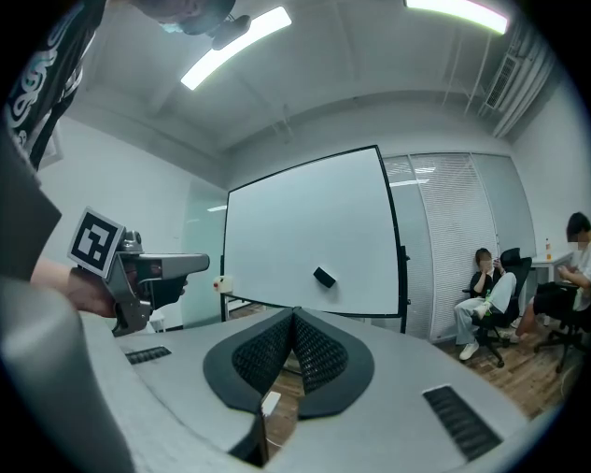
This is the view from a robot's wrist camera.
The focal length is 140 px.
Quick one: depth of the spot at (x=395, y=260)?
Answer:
About 1.8 feet.
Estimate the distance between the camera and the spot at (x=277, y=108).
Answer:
About 5.9 feet.
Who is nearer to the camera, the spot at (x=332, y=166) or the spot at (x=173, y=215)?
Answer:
The spot at (x=332, y=166).
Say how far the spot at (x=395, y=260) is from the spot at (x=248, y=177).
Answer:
About 8.5 feet.
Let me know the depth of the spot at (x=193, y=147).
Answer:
About 6.6 feet.
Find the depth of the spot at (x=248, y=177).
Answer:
About 8.0 feet.
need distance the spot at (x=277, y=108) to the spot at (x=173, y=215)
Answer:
About 7.5 feet.
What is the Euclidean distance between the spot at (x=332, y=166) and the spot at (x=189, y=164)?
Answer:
About 8.3 feet.
